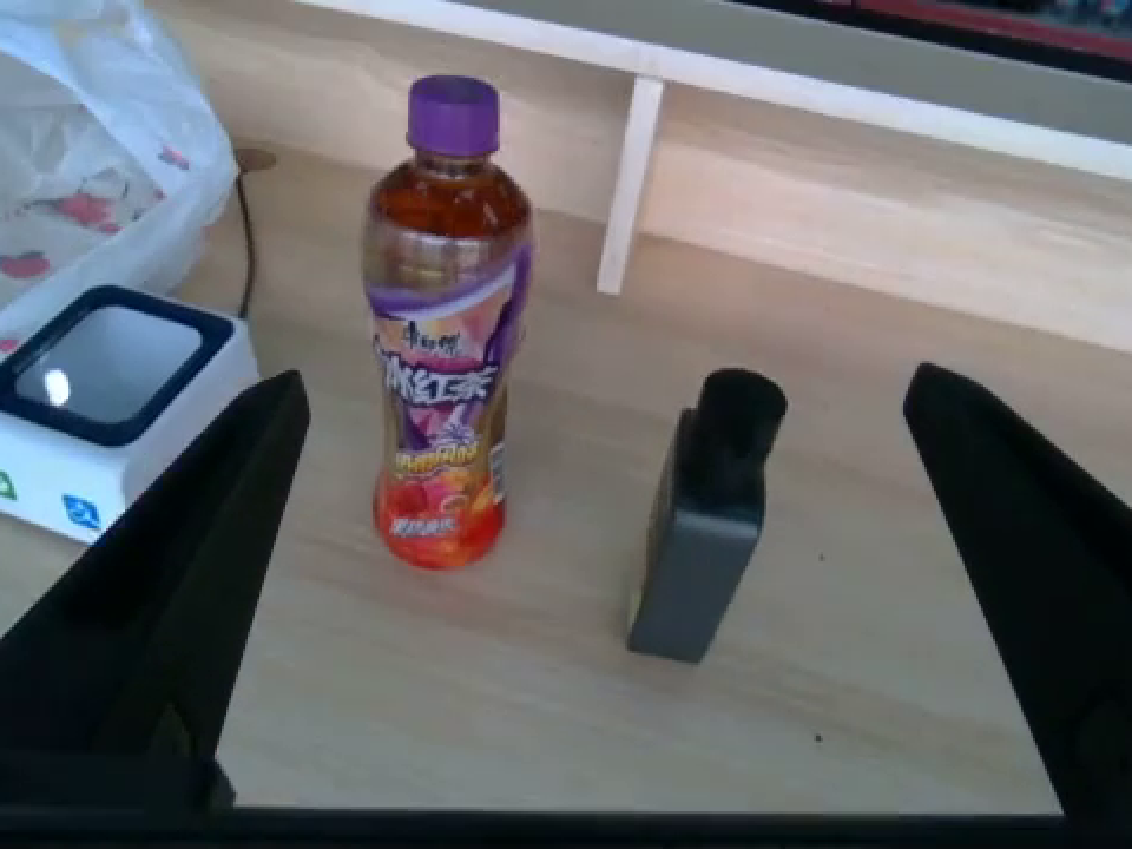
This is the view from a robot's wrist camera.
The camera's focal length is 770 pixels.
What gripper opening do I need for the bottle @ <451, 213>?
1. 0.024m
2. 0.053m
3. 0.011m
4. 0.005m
2
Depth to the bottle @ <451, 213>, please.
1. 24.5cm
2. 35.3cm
1
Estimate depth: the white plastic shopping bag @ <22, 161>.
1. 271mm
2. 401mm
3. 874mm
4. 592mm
4
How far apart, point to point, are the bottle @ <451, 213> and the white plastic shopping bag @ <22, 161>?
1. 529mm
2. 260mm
1
